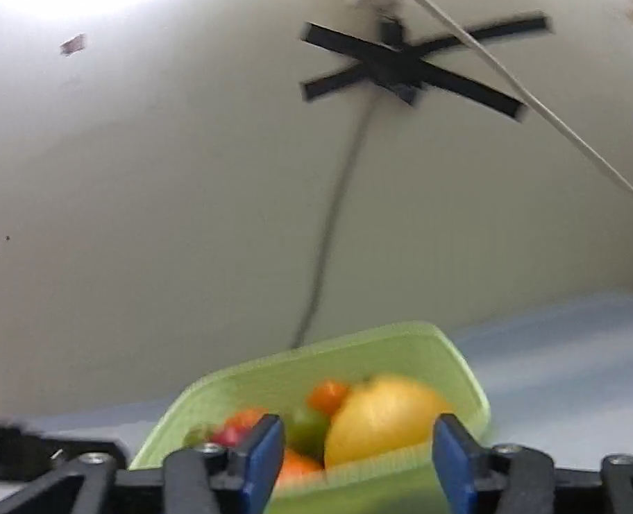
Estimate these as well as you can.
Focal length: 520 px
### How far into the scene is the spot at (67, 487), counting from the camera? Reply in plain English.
From the viewpoint of this photo, the spot at (67, 487) is 78 millimetres away.

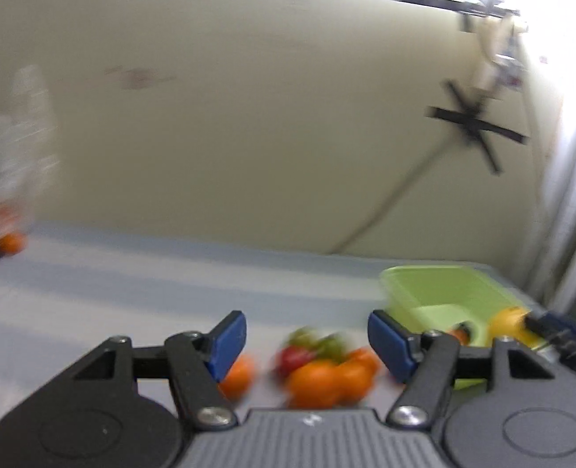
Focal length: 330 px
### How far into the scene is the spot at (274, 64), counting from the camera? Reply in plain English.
From the viewpoint of this photo, the spot at (274, 64) is 391 millimetres away.

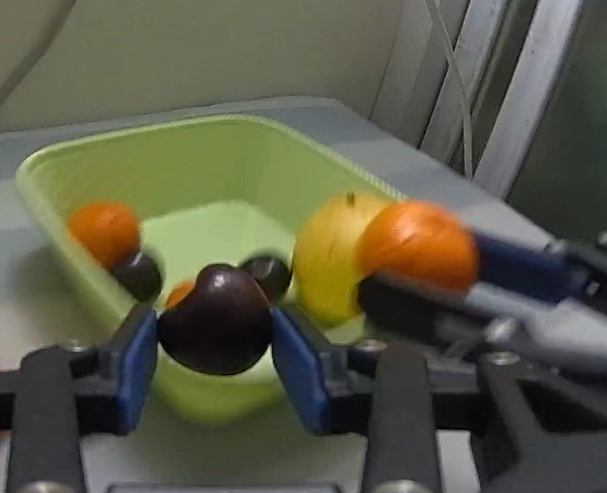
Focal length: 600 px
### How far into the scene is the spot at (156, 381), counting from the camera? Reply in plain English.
From the viewpoint of this photo, the spot at (156, 381) is 246 millimetres away.

